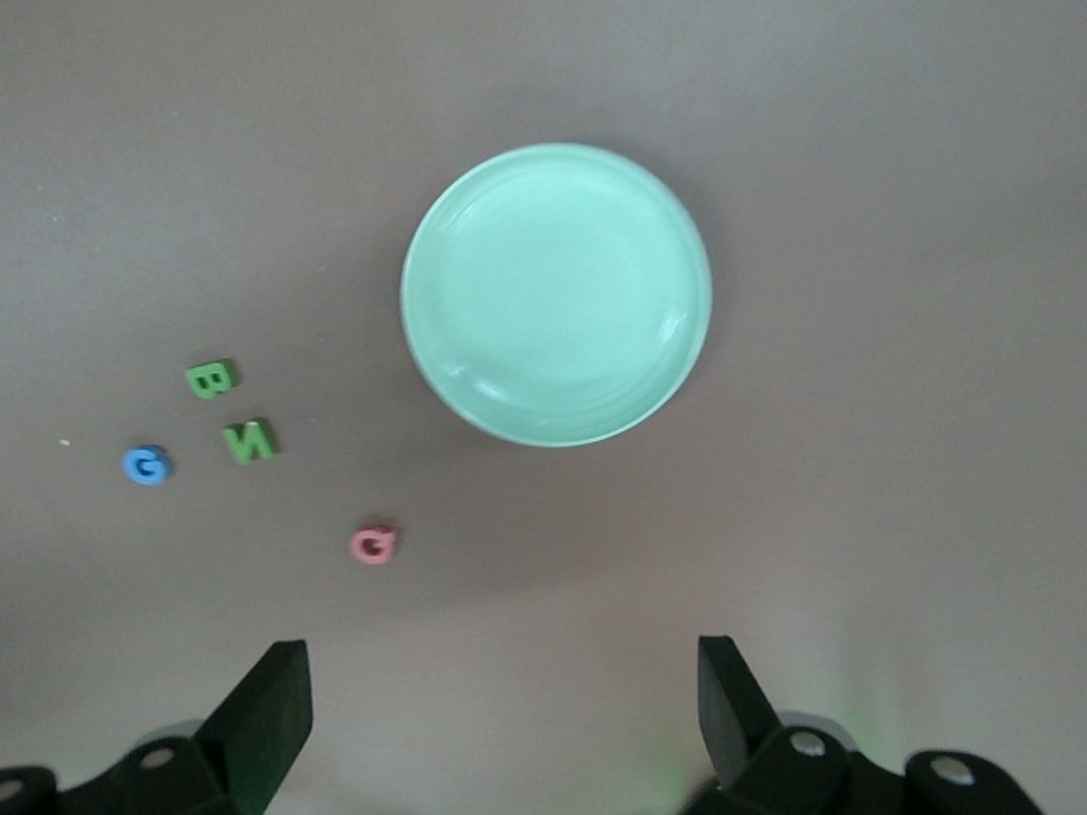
The horizontal direction the green N-shaped toy letter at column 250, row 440 must move in the image to reach the green plate at column 556, row 296 is right.
The vertical direction in the picture that takes the green N-shaped toy letter to the green plate at column 556, row 296 is up.
